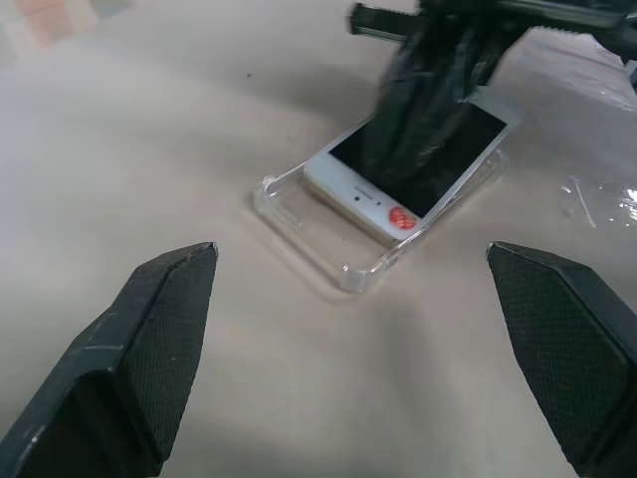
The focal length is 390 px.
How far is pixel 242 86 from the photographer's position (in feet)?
0.684

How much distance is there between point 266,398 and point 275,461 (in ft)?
0.052

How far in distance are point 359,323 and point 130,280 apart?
0.076m

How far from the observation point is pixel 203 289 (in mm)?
91

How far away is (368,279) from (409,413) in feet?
0.155

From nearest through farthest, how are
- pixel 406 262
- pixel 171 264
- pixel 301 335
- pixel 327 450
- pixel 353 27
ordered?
1. pixel 171 264
2. pixel 327 450
3. pixel 301 335
4. pixel 406 262
5. pixel 353 27

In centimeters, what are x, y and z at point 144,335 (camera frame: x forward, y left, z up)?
(6.3, 2.8, -1.5)

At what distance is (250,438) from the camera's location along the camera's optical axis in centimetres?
9.7

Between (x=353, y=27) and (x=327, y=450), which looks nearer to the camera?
(x=327, y=450)

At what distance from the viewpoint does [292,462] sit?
0.096 m

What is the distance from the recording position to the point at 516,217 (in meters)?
0.175

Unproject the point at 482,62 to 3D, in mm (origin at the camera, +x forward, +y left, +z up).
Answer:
(140, -59, 64)

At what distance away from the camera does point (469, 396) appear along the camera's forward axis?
0.373 feet

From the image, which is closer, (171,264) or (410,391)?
(171,264)

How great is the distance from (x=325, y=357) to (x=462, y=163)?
10.8cm

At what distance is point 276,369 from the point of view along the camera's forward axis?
112mm

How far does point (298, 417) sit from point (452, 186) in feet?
0.369

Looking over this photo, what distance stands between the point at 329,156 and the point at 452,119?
0.050 meters

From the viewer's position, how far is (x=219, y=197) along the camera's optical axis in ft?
0.509

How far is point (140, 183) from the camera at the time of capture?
0.500 feet

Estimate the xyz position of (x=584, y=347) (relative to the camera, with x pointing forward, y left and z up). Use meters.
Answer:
(0.065, -0.045, -0.018)

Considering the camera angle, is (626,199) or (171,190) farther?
(626,199)

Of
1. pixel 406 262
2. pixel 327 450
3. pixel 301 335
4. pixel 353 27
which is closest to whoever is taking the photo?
pixel 327 450
